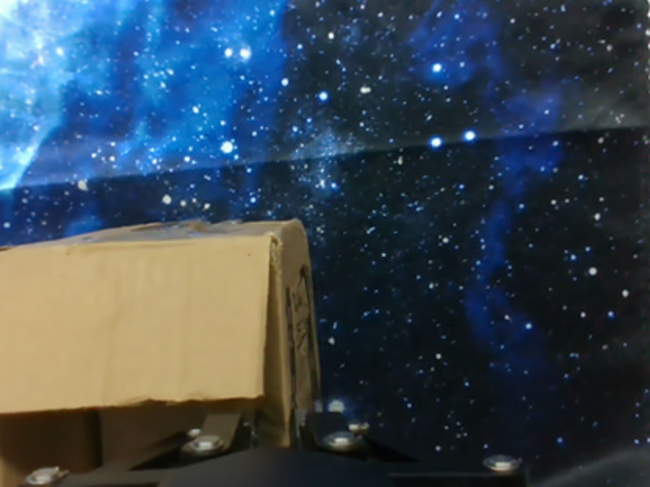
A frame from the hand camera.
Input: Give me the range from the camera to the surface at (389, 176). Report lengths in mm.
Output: The surface at (389, 176) sits about 383mm away.
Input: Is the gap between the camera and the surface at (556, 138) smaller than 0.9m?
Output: Yes
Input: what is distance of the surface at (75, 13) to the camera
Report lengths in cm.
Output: About 36.9cm.
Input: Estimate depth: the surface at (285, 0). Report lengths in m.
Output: Roughly 0.371m.
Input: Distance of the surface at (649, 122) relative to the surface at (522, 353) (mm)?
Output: 136mm or so.
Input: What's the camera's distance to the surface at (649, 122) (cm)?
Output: The camera is 38.4cm from the surface at (649, 122).
